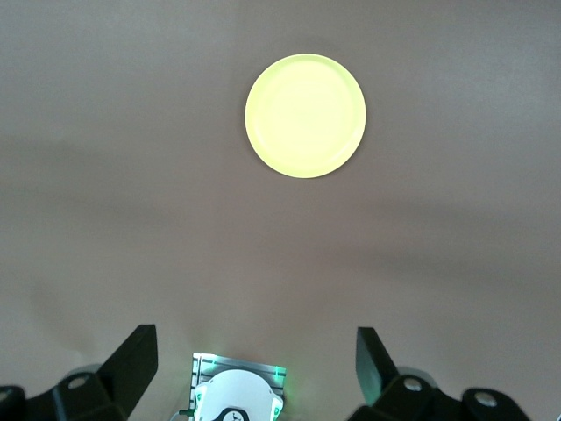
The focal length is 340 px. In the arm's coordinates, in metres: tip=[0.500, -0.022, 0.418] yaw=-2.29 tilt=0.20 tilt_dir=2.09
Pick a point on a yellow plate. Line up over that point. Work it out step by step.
Yellow plate: at (304, 107)
Spot straight below the gripper: (289, 173)
Offset right in the image: about 0.023 m
Offset up in the image: about 0.104 m
Image right, in the arm's axes = (cos(yaw), sin(yaw)) = (cos(-2.29), sin(-2.29)) = (-0.659, -0.752)
Image up, in the arm's axes = (-sin(yaw), cos(yaw)) = (0.752, -0.659)
Move = offset right * image right + offset up * image up = 0.023 * (-0.659, -0.752) + 0.104 * (0.752, -0.659) = (0.063, -0.086) m
New position = tip + move = (0.500, -0.022) + (0.063, -0.086) = (0.563, -0.108) m
Length of the move = sqrt(0.063^2 + (-0.086)^2) = 0.107 m
Lined up before moving (within 0.02 m)? 0.107 >= 0.02, so no
